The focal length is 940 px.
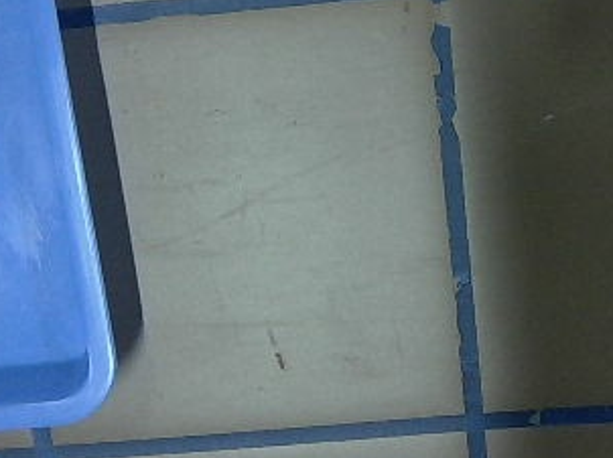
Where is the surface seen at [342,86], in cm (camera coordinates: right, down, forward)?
(1.8, -7.3, 47.5)

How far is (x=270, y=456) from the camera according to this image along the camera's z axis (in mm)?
539

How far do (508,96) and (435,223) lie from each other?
0.077 m

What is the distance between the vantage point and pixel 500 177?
1.567 feet

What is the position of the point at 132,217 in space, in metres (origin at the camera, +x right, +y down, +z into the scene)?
(-0.091, -0.007, 0.509)

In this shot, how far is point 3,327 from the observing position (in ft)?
1.752

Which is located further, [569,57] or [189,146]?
[189,146]

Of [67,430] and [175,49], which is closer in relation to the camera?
[175,49]

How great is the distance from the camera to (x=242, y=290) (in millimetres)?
513

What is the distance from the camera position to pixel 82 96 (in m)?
0.493

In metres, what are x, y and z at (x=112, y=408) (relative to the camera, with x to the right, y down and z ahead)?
(-0.105, 0.098, 0.542)

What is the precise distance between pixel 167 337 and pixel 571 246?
0.728 ft

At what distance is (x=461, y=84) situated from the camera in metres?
0.466

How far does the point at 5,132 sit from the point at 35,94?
2.7cm

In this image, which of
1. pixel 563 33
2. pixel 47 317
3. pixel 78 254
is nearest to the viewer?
pixel 563 33

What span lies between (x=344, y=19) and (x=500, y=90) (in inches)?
3.41

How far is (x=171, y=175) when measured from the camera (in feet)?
1.639

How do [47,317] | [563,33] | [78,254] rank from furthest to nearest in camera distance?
[47,317]
[78,254]
[563,33]

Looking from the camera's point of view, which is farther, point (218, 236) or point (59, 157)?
point (218, 236)

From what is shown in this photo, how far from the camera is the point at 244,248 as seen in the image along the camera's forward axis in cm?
50.6

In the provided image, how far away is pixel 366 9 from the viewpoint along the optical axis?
462 mm

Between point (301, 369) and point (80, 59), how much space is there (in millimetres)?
201

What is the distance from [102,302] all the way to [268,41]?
156 mm
